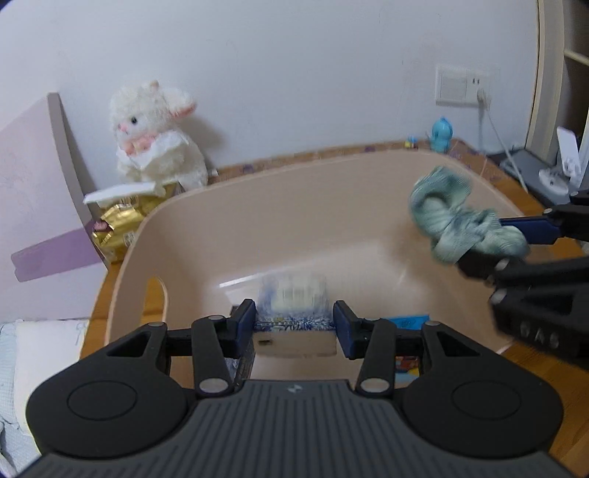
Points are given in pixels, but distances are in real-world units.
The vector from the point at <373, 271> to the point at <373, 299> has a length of 36 millimeters.
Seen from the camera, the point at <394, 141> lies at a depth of 548 millimeters.
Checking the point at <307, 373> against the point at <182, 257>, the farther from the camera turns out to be the point at <182, 257>.
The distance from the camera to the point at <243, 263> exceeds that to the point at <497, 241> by 163 millimeters.
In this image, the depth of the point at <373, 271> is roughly 287 millimeters.
